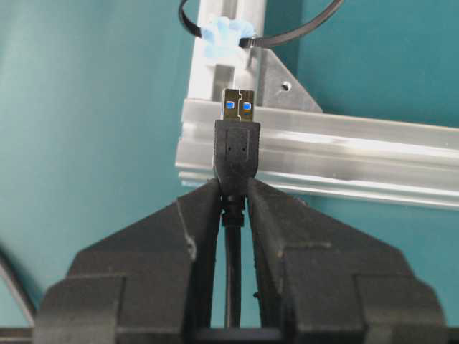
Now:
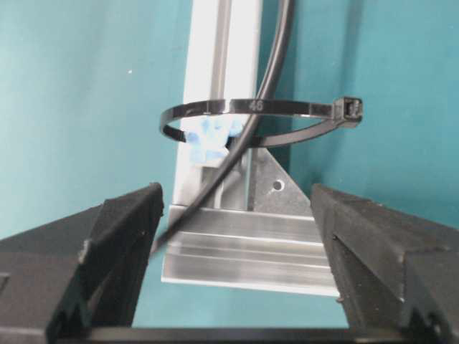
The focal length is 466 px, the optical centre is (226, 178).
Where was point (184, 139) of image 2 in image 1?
[200, 34]
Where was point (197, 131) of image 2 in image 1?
[212, 29]
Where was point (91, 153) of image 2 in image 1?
[112, 66]
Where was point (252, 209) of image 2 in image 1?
[261, 106]
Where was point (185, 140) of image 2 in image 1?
[201, 36]
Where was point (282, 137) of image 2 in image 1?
[290, 33]
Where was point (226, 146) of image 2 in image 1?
[238, 45]
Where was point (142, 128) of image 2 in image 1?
[160, 46]
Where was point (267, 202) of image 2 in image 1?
[275, 101]
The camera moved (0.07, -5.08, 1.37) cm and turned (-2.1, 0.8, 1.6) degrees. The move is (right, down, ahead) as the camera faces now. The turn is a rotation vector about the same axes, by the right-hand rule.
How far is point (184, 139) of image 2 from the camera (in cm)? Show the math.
Same point in image 1: (200, 34)
Lens distortion: small
With the camera's turn undone = (200, 34) rotated by (2.1, -0.8, -1.6) degrees = (189, 16)
Disparity in y = 16 - 139 = -123 px
Pixels from centre = 16 - 178 = -162 px
Depth = (focal length * move down - pixels from centre * move ahead) / disparity = (466 * (-5.08) - (-162) * 1.37) / (-123) = (-2367.28 - (-221.94)) / (-123) = -2145.34 / (-123) = 17.4 cm
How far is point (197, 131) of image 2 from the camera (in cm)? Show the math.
Same point in image 1: (212, 29)
Lens distortion: small
With the camera's turn undone = (212, 29) rotated by (2.1, -0.8, -1.6) degrees = (201, 10)
Disparity in y = 10 - 131 = -121 px
Pixels from centre = 10 - 178 = -168 px
Depth = (focal length * move down - pixels from centre * move ahead) / disparity = (466 * (-5.08) - (-168) * 1.37) / (-121) = (-2367.28 - (-230.16)) / (-121) = -2137.12 / (-121) = 17.7 cm
